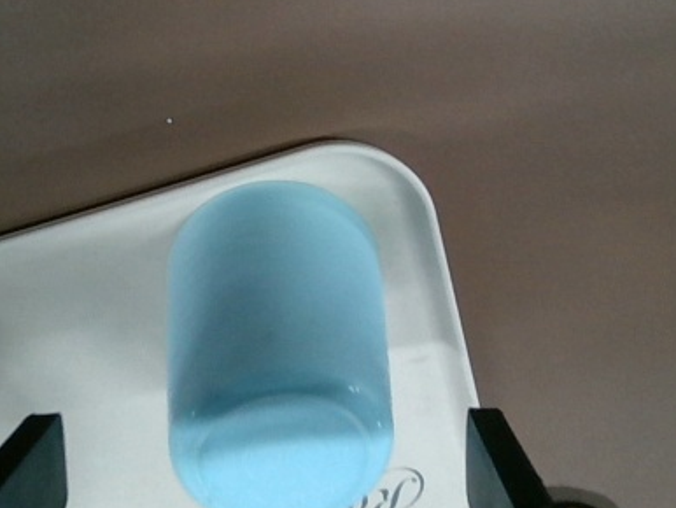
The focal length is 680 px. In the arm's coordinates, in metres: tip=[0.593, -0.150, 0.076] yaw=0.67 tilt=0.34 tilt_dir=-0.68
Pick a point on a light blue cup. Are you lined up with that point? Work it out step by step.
Light blue cup: pixel (281, 400)
Going straight down, the gripper lands at: (269, 423)
Gap right in the image ≈ 0.003 m
Gap up in the image ≈ 0.009 m
Image right, in the arm's axes = (cos(yaw), sin(yaw)) = (cos(0.67), sin(0.67)) = (0.784, 0.621)
Image up, in the arm's axes = (-sin(yaw), cos(yaw)) = (-0.621, 0.784)
Move = gap right · image right + gap up · image up = 0.003 · (0.784, 0.621) + 0.009 · (-0.621, 0.784) = (-0.003, 0.009) m
Target = tip + move = (0.593, -0.150) + (-0.003, 0.009) = (0.590, -0.141) m
Length of the move = √((-0.003)² + 0.009²) = 0.009 m
Lined up (within 0.02 m)? 0.009 < 0.02, so yes
